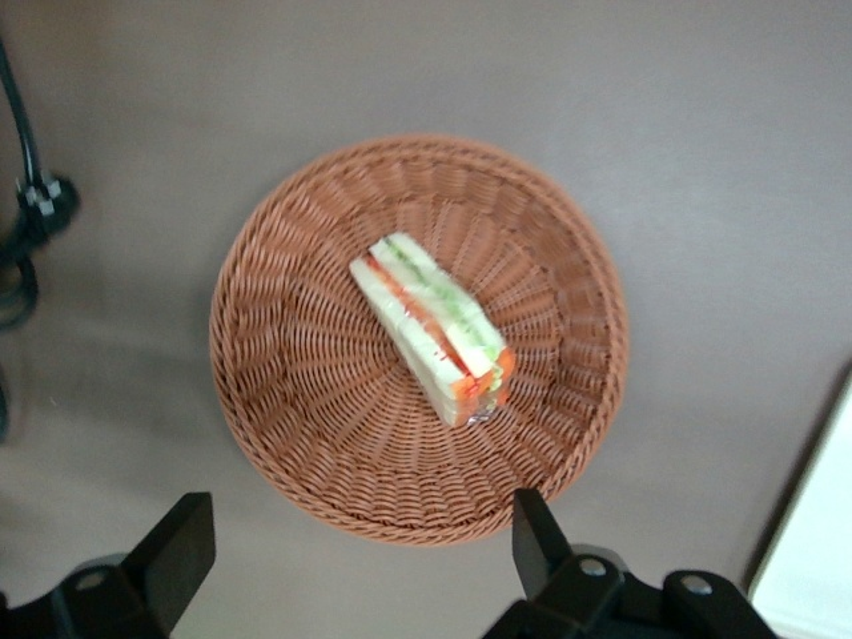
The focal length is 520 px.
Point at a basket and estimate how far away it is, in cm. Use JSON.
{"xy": [329, 416], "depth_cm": 41.0}
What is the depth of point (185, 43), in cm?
37.6
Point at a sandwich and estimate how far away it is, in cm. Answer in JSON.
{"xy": [459, 358], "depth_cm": 28.9}
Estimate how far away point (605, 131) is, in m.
0.39
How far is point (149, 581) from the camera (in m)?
0.11
